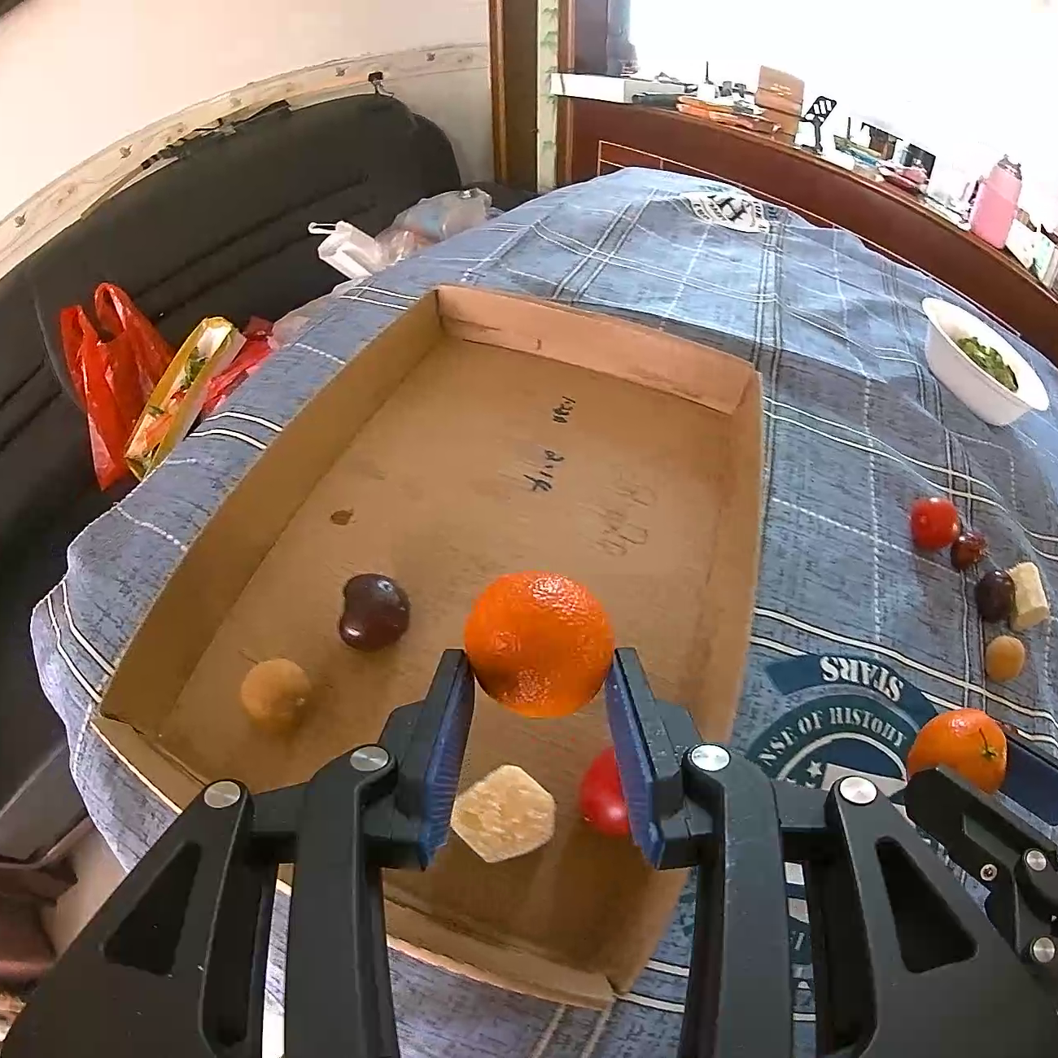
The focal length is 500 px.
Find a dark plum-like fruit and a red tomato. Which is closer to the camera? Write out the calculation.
Dark plum-like fruit: at (373, 611), depth: about 17.6 cm
Red tomato: at (604, 794), depth: about 14.1 cm
Comparison: 14.1 < 17.6
Closer to the camera: red tomato
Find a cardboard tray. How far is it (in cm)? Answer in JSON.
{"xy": [742, 522], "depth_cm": 20.7}
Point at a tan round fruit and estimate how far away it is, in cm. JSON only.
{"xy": [276, 694], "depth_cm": 15.4}
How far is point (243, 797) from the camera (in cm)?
6.4
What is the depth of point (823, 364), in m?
0.301
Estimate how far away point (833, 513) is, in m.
0.242
